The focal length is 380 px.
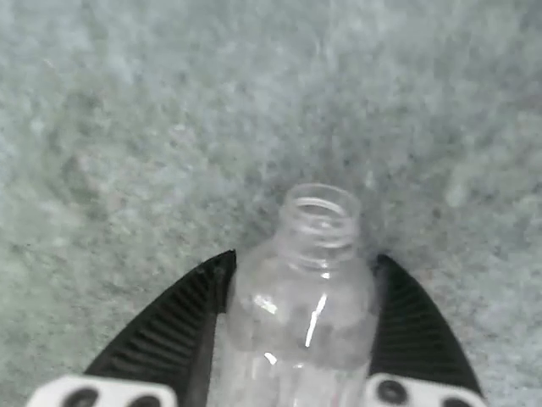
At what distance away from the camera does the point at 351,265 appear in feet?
0.38

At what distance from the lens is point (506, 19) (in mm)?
93

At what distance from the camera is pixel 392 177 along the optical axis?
0.11 meters

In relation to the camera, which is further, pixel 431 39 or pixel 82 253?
pixel 82 253

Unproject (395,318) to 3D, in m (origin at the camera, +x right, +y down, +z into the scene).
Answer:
(0.030, 0.029, 0.098)

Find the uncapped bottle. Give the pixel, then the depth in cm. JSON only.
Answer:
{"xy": [309, 305], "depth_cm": 11.4}

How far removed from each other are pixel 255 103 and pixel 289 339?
0.07 metres

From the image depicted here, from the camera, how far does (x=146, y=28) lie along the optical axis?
0.10 metres

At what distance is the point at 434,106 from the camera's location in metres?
0.10

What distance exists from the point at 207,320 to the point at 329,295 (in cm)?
3.7

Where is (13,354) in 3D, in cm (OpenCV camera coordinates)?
(-10.9, 6.2, 15.7)

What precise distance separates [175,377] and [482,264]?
0.10 metres

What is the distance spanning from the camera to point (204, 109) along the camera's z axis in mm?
107

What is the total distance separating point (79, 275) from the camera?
13.6 centimetres

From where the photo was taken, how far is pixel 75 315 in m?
0.14

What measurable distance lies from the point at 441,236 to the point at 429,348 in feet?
0.13

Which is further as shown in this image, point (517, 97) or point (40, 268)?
point (40, 268)
